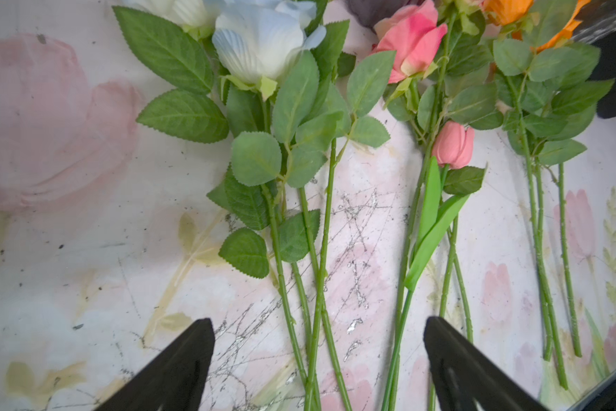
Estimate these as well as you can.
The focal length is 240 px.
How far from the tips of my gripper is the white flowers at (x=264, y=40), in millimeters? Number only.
146
